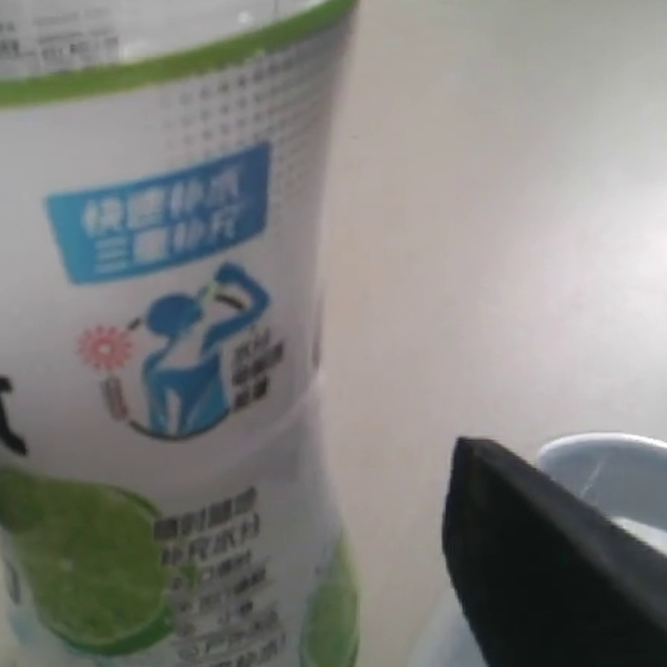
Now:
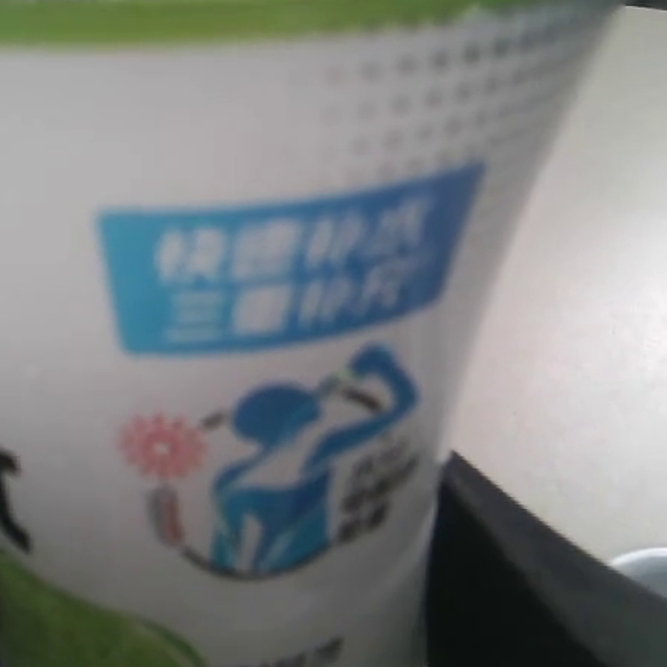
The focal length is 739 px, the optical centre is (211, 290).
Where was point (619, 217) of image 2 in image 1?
[538, 171]
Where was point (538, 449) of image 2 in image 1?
[484, 372]
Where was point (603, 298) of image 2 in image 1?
[529, 242]
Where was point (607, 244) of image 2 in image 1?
[529, 196]
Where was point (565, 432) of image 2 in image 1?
[505, 355]
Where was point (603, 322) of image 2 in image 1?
[530, 262]
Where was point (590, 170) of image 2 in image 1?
[510, 134]
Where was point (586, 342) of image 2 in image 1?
[517, 280]
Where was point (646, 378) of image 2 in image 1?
[570, 302]
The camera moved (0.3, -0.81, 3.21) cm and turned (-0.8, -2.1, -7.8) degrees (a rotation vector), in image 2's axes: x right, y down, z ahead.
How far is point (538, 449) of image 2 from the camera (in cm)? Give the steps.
In image 1: (484, 372)
Lens distortion: small
Without the rotation = (484, 372) rotated by (0.8, 2.1, 7.8) degrees = (501, 401)
Disparity in y = 401 − 449 = -48 px
Pixels from centre = 401 − 290 = 111 px
Depth = (focal length × move down − pixels from centre × move ahead) / disparity = (739 × (-0.81) − 111 × 3.21) / (-48) = (-598.59 − 356.31) / (-48) = -954.9 / (-48) = 19.9 cm
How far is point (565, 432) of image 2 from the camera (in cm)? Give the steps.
In image 1: (505, 355)
Lens distortion: small
Without the rotation = (505, 355) rotated by (0.8, 2.1, 7.8) degrees = (525, 387)
Disparity in y = 387 − 432 = -45 px
Pixels from centre = 387 − 290 = 97 px
Depth = (focal length × move down − pixels from centre × move ahead) / disparity = (739 × (-0.81) − 97 × 3.21) / (-45) = (-598.59 − 311.37) / (-45) = -909.96 / (-45) = 20.2 cm
